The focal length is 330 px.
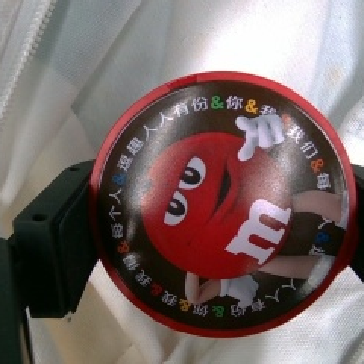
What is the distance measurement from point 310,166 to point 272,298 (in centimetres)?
3.0

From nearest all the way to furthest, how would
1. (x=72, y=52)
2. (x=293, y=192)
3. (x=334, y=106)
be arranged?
(x=293, y=192) → (x=72, y=52) → (x=334, y=106)

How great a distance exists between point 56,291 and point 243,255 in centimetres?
3.9

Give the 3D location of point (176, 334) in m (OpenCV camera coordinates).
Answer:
(-0.002, 0.057, 0.124)

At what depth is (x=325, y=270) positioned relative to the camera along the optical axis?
70 millimetres

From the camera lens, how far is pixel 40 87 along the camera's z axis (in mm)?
107

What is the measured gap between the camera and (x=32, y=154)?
118 millimetres

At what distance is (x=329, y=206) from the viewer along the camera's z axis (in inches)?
2.72

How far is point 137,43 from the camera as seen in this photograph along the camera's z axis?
0.489 feet

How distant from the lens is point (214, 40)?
0.146 m

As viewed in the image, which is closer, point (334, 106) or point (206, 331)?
point (206, 331)

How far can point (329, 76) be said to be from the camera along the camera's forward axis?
14.2 centimetres

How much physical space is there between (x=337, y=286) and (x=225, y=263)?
0.265 ft

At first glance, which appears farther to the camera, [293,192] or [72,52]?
[72,52]

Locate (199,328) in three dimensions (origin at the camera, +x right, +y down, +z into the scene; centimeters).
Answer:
(0.4, 3.3, 7.4)

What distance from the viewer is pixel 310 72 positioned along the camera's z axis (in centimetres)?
14.3

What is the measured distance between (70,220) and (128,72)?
0.099 metres
